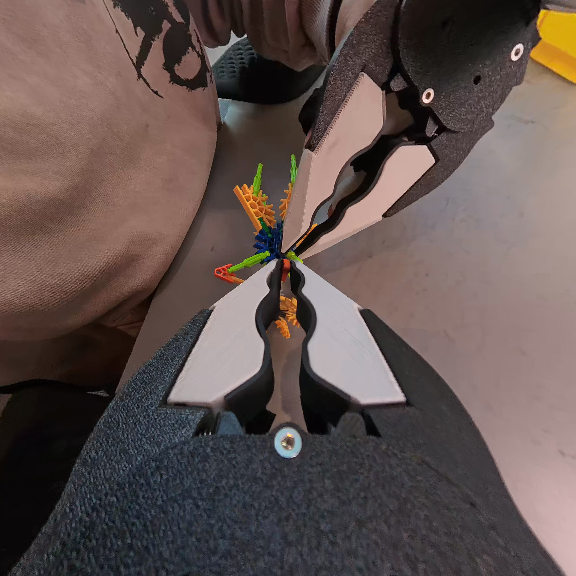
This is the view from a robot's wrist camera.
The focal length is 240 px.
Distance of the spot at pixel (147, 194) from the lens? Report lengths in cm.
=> 22.1
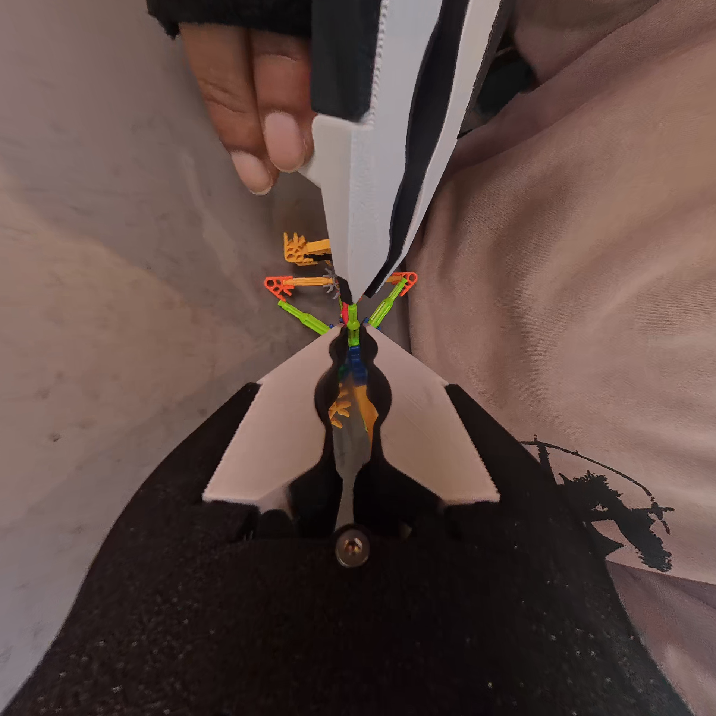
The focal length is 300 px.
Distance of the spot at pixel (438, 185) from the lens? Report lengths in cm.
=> 28.0
